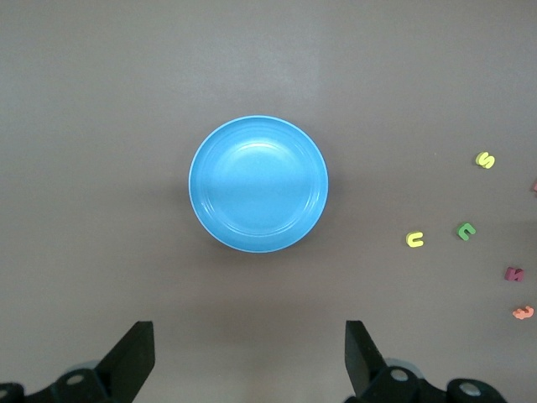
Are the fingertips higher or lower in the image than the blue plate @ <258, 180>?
lower
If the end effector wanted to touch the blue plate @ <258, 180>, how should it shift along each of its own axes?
0.9 centimetres to the left, 7.1 centimetres up and 31.6 centimetres forward
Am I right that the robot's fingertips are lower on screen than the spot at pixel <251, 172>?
yep
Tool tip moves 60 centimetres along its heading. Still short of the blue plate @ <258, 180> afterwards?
nope
